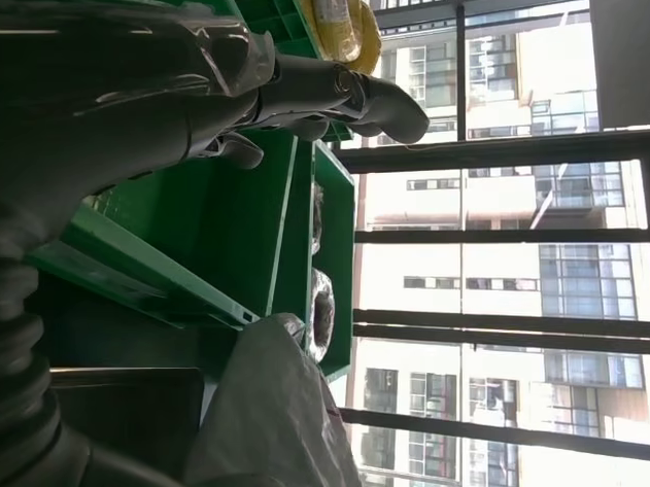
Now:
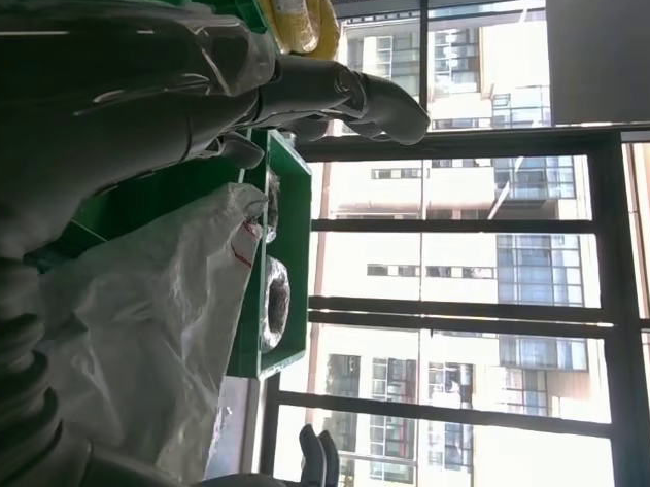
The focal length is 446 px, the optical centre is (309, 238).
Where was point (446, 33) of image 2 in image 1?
[481, 41]
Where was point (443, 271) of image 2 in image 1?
[483, 283]
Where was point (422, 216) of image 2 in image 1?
[462, 227]
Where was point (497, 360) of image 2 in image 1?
[542, 376]
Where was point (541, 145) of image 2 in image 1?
[587, 151]
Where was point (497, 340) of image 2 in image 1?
[541, 355]
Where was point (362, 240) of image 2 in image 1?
[398, 252]
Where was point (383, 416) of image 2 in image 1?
[422, 433]
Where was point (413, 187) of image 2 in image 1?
[450, 198]
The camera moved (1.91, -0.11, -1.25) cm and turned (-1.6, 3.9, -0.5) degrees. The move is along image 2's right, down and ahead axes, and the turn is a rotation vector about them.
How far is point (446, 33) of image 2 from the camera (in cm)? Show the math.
In image 1: (481, 41)
Lens distortion: small
Corrected for the turn = (481, 41) rotated by (1.6, -3.9, 0.5) degrees = (451, 32)
Shift in x = 451 − 446 = 5 px, too small to triangulate
Depth ≈ 191.8 cm
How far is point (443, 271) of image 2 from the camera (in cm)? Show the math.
In image 1: (483, 283)
Lens distortion: small
Corrected for the turn = (483, 283) rotated by (1.6, -3.9, 0.5) degrees = (448, 271)
Shift in x = 448 − 443 = 5 px, too small to triangulate
Depth ≈ 170.0 cm
